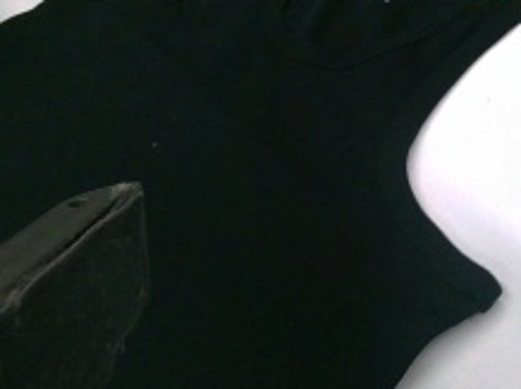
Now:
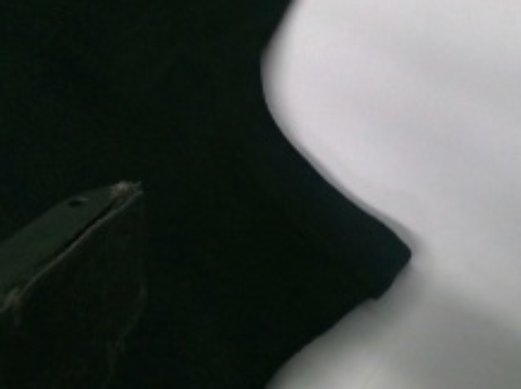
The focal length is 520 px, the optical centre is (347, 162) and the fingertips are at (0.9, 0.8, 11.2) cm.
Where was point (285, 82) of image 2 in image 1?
[420, 178]
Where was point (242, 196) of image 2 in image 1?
[395, 241]
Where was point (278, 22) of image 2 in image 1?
[414, 138]
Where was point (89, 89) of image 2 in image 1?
[289, 156]
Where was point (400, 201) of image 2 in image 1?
[489, 262]
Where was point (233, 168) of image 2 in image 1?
[389, 223]
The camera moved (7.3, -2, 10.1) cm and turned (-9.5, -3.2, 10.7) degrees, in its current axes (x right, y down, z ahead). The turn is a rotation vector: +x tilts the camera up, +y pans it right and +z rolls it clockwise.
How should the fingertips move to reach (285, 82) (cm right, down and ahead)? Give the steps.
Same point in image 1: (420, 178)
Lens distortion: small
Without the rotation = (420, 178) rotated by (9.5, 3.2, -10.7) degrees = (444, 75)
Disparity in x = 444 - 285 = 159 px
Pixels from centre = 444 - 347 = 97 px
Depth = (focal length · move right - pixels from centre · move ahead) / disparity = (520 · 7.3 - 97 · 10.1) / 159 = (3796 - 979.7) / 159 = 2816.3 / 159 = 17.7 cm
Right of the camera = (x - centre x) · depth / focal length = (285 - 347) · 17.7 / 520 = -2.1 cm
Down from the camera = (y - centre y) · depth / focal length = (82 - 162) · 17.7 / 520 = -2.7 cm
From the fingertips = (right, down, depth) - fingertips = (-2.1, -2.7, 17.7) - (0.9, 0.8, 11.2) = (-3.0, -3.5, 6.5) cm
If I closed now, would that point be between the fingertips? no
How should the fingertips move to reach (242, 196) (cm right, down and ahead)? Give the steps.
Same point in image 1: (395, 241)
Lens distortion: small
Without the rotation = (395, 241) rotated by (9.5, 3.2, -10.7) degrees = (430, 142)
Disparity in x = 430 - 242 = 188 px
Pixels from centre = 430 - 347 = 83 px
Depth = (focal length · move right - pixels from centre · move ahead) / disparity = (520 · 7.3 - 83 · 10.1) / 188 = (3796 - 838.3) / 188 = 2957.7 / 188 = 15.7 cm
Right of the camera = (x - centre x) · depth / focal length = (242 - 347) · 15.7 / 520 = -3.2 cm
Down from the camera = (y - centre y) · depth / focal length = (196 - 162) · 15.7 / 520 = 1.0 cm
From the fingertips = (right, down, depth) - fingertips = (-3.2, 1.0, 15.7) - (0.9, 0.8, 11.2) = (-4.1, 0.2, 4.5) cm
If I closed now, would that point be between the fingertips? no
